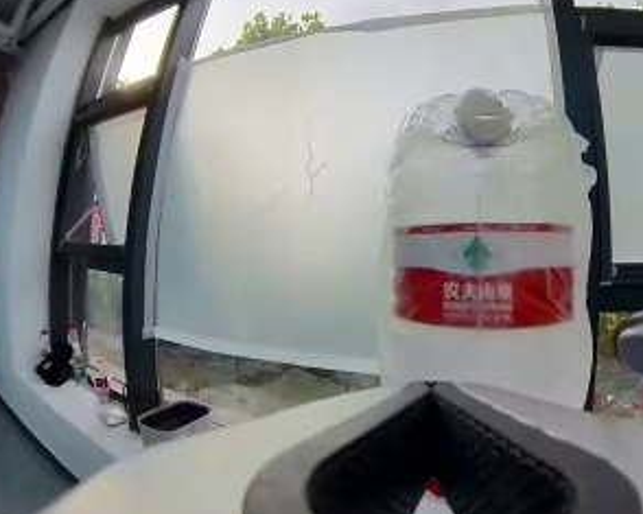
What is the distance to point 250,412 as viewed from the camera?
136.5 cm

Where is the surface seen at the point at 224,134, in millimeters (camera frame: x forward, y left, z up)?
(1367, 419, 491)

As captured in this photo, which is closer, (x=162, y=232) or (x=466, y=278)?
(x=466, y=278)

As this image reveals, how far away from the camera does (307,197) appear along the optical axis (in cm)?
115.5

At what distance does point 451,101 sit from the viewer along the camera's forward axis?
0.300m

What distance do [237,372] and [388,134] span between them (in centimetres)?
108.9

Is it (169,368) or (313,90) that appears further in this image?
(169,368)

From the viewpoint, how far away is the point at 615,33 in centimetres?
60.2

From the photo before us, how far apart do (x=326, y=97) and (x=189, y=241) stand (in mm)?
805

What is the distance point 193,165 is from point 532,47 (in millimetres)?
1398

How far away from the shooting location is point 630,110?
63.7 centimetres

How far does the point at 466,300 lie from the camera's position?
279 mm

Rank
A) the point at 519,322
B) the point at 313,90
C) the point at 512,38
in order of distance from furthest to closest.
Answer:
the point at 313,90 > the point at 512,38 > the point at 519,322

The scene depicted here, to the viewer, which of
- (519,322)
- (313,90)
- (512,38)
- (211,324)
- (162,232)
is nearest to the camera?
(519,322)

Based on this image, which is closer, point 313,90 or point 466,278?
point 466,278

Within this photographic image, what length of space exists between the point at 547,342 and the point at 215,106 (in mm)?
1525

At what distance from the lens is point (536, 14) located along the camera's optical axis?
776 millimetres

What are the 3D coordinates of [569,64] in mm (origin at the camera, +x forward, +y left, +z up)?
(656, -662, 555)

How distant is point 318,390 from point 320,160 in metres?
0.816

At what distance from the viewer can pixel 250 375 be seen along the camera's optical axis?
1349 millimetres

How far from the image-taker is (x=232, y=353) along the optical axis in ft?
4.303

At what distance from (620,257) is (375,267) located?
29.00 inches

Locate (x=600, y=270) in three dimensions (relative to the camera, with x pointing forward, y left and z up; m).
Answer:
(0.639, -0.693, -0.049)
